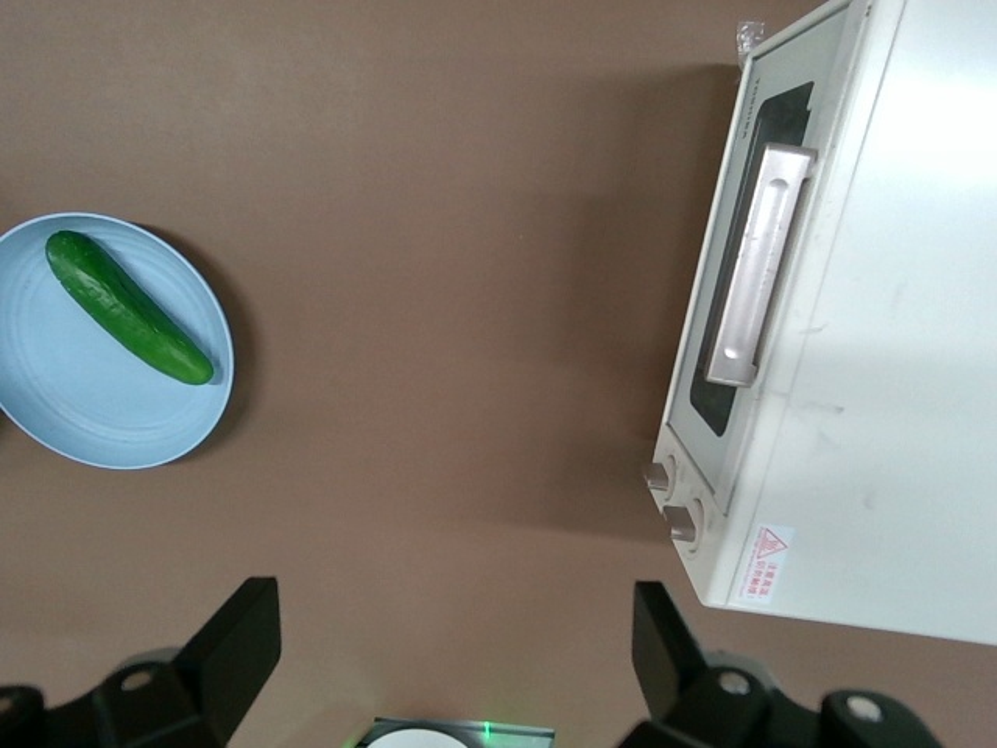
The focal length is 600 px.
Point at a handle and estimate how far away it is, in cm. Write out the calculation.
Location: (784, 167)
Endpoints: (726, 384), (791, 146)
Apparent size = sqrt((791 - 726)^2 + (384 - 146)^2) = 247 px
Actual size ≈ 13.3 cm
Depth = focal length * actual size / apparent size = 600 * 13.3 / 247 = 32.3 cm
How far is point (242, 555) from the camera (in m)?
0.595
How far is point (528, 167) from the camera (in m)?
0.497
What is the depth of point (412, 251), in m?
0.515
